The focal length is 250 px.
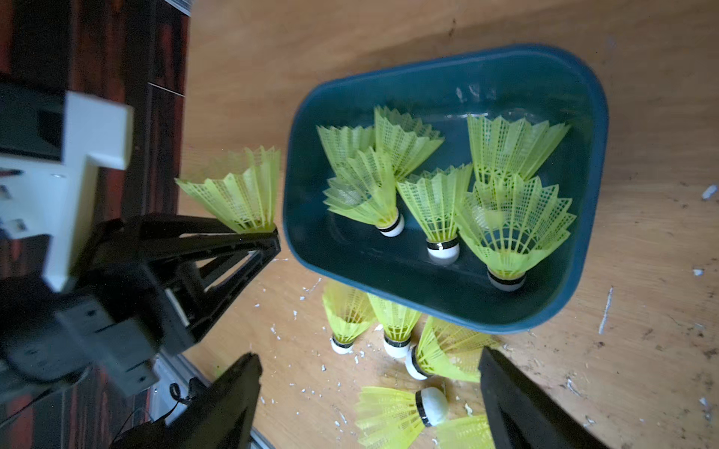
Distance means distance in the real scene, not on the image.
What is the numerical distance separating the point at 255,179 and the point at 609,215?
244 mm

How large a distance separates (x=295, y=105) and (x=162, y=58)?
44.5 cm

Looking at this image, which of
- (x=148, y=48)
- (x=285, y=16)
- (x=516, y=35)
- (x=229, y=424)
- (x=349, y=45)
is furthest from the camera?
(x=148, y=48)

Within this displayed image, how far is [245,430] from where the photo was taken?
91 mm

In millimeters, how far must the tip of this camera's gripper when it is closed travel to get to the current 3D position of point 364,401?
182

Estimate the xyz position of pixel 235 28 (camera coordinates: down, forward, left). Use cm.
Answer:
(-30.7, 42.6, 21.4)

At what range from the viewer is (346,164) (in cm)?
23.1

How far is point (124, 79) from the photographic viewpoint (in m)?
0.510

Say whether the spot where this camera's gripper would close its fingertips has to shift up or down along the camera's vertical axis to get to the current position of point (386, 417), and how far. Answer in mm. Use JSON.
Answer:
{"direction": "down", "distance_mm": 112}

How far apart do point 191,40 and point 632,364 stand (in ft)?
2.531

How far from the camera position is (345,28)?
296 millimetres

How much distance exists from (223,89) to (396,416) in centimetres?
52.3

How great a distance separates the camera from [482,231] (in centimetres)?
16.7

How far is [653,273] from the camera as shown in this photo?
0.522 feet

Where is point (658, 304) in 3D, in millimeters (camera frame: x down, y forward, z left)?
(48, 158, -187)

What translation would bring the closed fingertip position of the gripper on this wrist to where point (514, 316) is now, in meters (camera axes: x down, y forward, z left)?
(0.003, 0.059, -0.093)

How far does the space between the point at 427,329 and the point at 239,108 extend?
42.1 centimetres

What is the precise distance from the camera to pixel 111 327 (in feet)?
0.389

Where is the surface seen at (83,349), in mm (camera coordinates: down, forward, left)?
(57, 121, 135)

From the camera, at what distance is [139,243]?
5.27 inches

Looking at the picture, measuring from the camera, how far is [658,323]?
158mm

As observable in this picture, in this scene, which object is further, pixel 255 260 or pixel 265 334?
pixel 265 334

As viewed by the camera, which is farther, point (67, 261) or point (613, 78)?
point (613, 78)

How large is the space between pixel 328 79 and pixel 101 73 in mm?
504

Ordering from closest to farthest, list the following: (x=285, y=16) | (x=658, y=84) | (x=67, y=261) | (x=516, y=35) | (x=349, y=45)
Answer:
(x=67, y=261)
(x=658, y=84)
(x=516, y=35)
(x=349, y=45)
(x=285, y=16)

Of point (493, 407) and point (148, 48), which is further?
point (148, 48)

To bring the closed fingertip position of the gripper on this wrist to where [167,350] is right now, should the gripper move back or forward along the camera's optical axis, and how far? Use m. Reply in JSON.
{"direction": "forward", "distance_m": 0.045}
